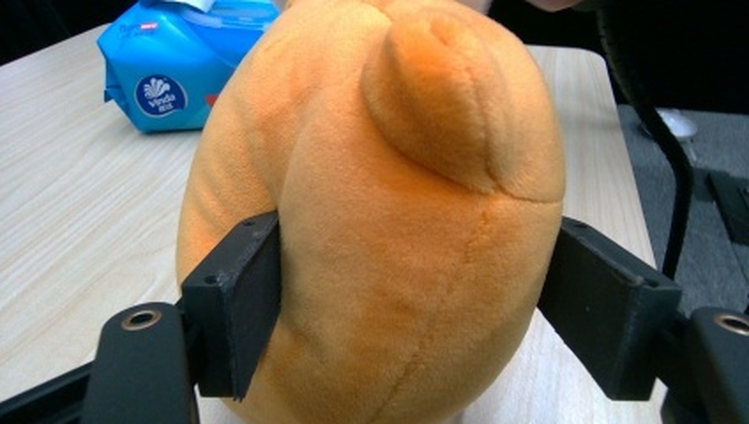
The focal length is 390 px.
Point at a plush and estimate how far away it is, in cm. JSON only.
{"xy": [380, 133], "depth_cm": 6.9}
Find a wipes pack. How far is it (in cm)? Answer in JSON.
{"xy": [175, 45], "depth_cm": 25.0}
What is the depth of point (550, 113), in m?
0.071
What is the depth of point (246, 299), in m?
0.068
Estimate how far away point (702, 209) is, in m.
1.075
